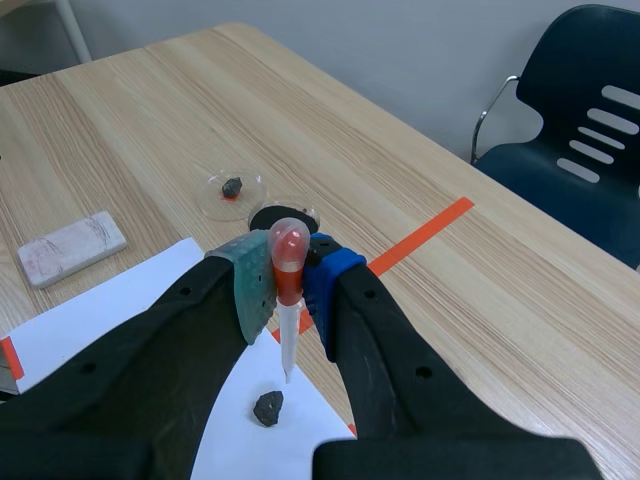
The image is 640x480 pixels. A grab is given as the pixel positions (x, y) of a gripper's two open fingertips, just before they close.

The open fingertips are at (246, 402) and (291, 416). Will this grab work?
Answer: Yes

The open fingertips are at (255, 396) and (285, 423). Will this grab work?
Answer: Yes

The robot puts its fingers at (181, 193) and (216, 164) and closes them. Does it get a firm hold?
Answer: No

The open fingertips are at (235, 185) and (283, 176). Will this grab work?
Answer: No

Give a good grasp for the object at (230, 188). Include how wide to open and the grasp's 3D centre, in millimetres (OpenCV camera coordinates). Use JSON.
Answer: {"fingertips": [[221, 184], [244, 195]], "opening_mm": 39, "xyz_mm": [-124, -64, 521]}

